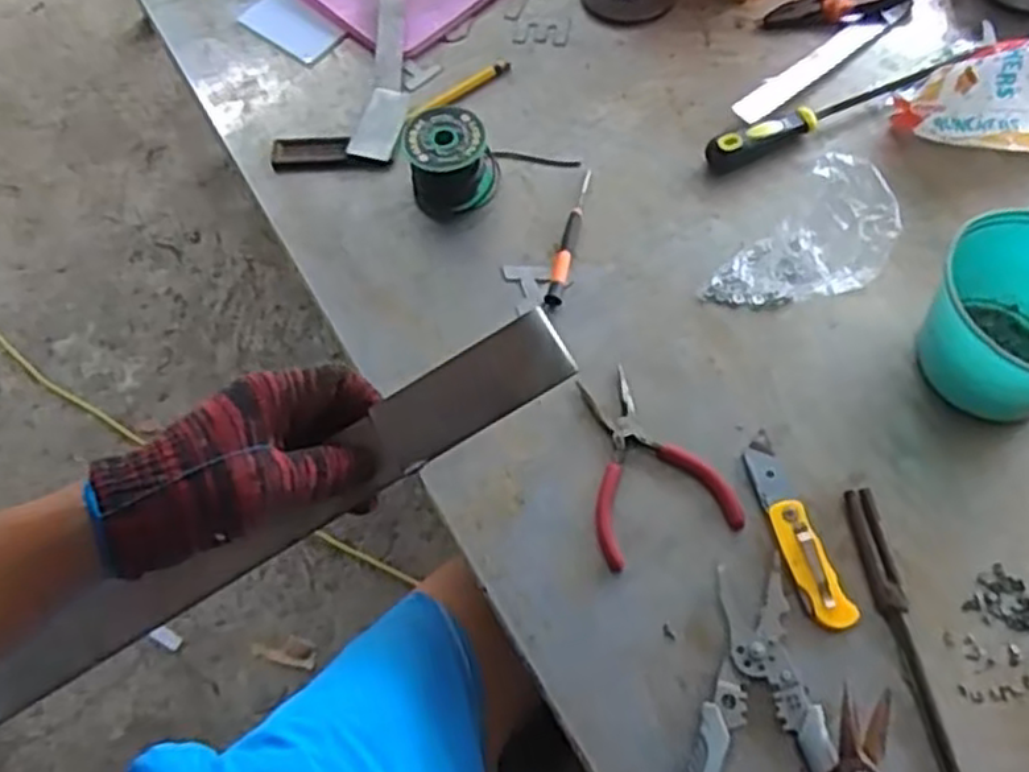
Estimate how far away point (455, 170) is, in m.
0.749
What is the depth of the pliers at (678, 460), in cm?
66.8
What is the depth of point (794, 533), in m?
0.631
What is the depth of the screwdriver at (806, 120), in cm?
82.9
